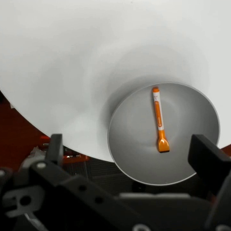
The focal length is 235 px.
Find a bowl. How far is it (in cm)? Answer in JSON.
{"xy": [133, 125], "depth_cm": 41.1}
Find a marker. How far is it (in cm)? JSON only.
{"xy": [158, 115], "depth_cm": 38.2}
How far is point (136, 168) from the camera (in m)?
0.38
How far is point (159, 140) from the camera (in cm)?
40.1
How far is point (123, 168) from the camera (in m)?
0.36
